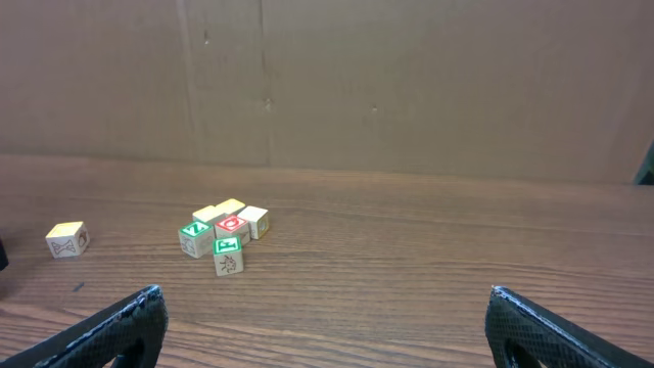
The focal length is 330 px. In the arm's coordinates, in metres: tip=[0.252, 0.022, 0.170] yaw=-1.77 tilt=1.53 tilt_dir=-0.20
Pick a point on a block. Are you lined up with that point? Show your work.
Block: at (66, 238)
Going straight down, the gripper lands: below the image
Offset right in the image ≈ -0.304 m
Offset up in the image ≈ 0.248 m
Image right, in the arm's axes = (cos(yaw), sin(yaw)) = (cos(-1.77), sin(-1.77)) = (-0.198, -0.980)
Image up, in the arm's axes = (-sin(yaw), cos(yaw)) = (0.980, -0.198)
Move = offset right × image right + offset up × image up = -0.304 × (-0.198, -0.980) + 0.248 × (0.980, -0.198) = (0.303, 0.249) m
Goal = tip + move = (0.252, 0.022) + (0.303, 0.249) = (0.555, 0.271) m
Length of the move = √(0.303² + 0.249²) = 0.392 m
Lined up (within 0.02 m)? 0.392 ≥ 0.02, so no
